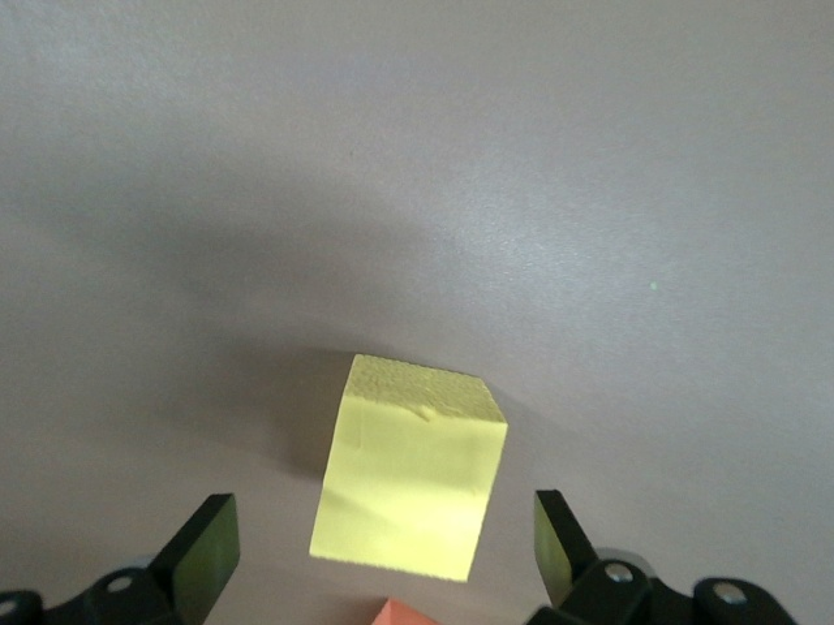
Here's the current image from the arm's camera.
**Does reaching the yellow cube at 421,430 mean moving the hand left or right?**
Confirmed: right.

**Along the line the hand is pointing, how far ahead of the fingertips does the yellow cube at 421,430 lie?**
Approx. 11 millimetres.

